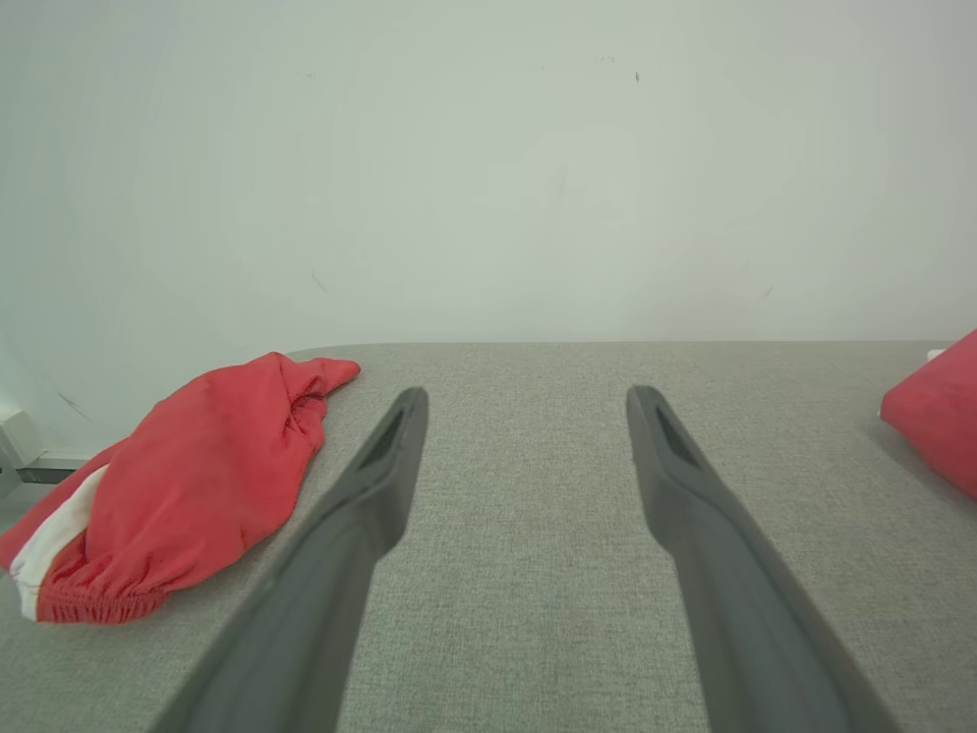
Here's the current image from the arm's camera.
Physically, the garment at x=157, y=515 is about 26.3 cm in length.
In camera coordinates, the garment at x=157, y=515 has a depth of 23.1 cm.
